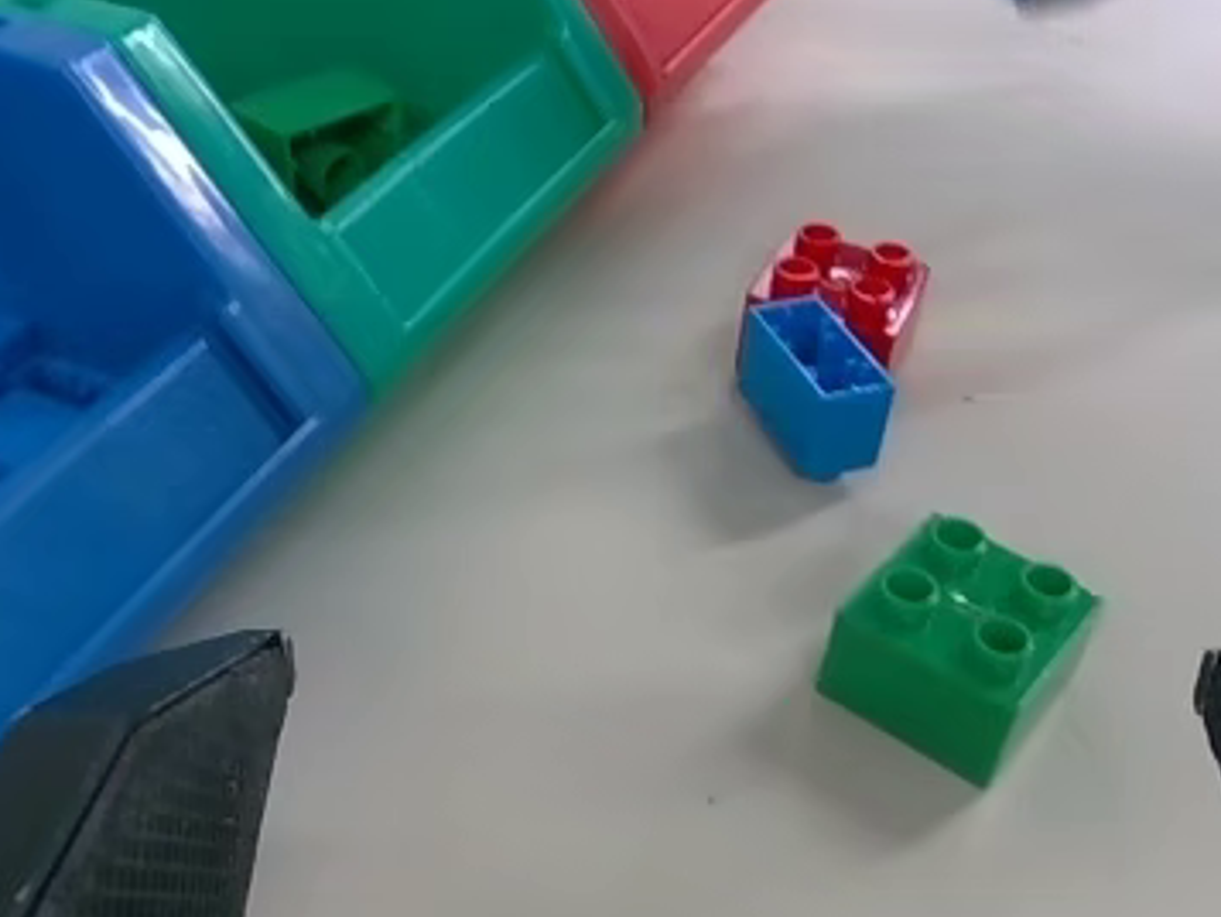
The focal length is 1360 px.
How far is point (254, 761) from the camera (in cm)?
9.4
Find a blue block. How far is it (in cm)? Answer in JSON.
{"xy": [815, 388], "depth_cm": 24.4}
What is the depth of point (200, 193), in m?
0.200
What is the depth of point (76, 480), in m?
0.178
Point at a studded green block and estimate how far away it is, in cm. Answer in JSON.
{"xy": [962, 638], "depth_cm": 20.6}
